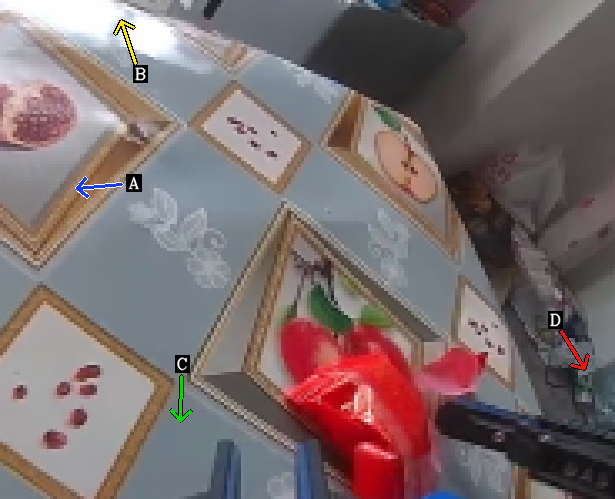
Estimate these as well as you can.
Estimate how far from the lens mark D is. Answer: 1407 mm
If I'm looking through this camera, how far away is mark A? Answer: 239 mm
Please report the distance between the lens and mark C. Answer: 205 mm
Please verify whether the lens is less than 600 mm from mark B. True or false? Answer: true
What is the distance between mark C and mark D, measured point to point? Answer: 1488 mm
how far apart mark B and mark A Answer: 155 mm
